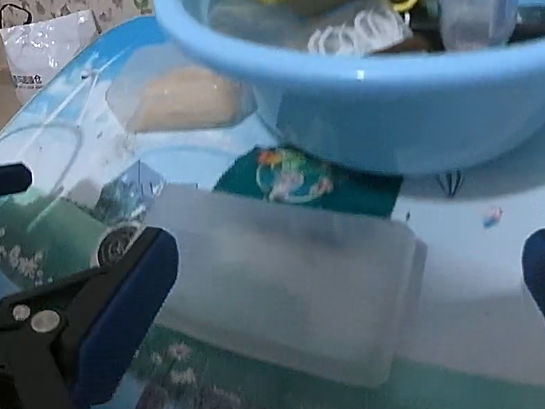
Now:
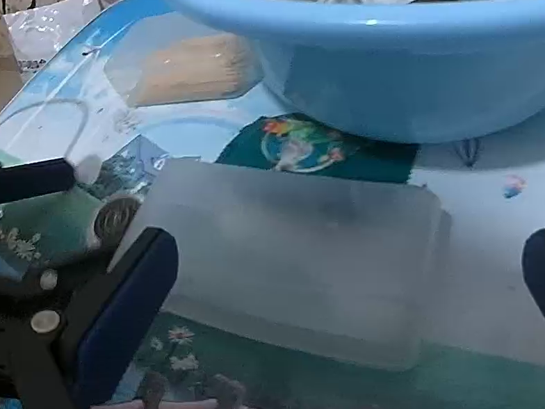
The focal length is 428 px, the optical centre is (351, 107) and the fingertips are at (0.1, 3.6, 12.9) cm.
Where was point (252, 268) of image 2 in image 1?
[247, 291]
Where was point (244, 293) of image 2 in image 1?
[239, 313]
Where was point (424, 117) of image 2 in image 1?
[409, 151]
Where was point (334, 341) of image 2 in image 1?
[319, 359]
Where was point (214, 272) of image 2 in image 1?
[210, 292]
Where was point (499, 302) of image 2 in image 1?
[475, 325]
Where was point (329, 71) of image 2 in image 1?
[319, 108]
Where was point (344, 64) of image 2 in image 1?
[333, 104]
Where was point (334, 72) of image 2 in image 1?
[323, 110]
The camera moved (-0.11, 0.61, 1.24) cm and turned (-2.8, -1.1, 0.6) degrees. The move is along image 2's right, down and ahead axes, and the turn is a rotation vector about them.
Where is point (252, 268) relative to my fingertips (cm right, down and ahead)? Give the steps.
In image 1: (247, 291)
Lens distortion: too large to triangulate
Depth by eye ≈ 13.5 cm
Right of the camera ≈ -3.3 cm
Down from the camera ≈ 5.5 cm
Offset = (right, down, depth) - fingertips = (-3.3, 5.5, 13.5) - (0.1, 3.6, 12.9) = (-3.4, 1.9, 0.6) cm
Between the fingers? no
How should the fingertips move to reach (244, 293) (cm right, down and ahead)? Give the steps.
In image 1: (239, 313)
Lens distortion: too large to triangulate
Depth by eye ≈ 13.1 cm
Right of the camera ≈ -3.6 cm
Down from the camera ≈ 6.2 cm
Offset = (right, down, depth) - fingertips = (-3.6, 6.2, 13.1) - (0.1, 3.6, 12.9) = (-3.7, 2.6, 0.2) cm
Between the fingers? no
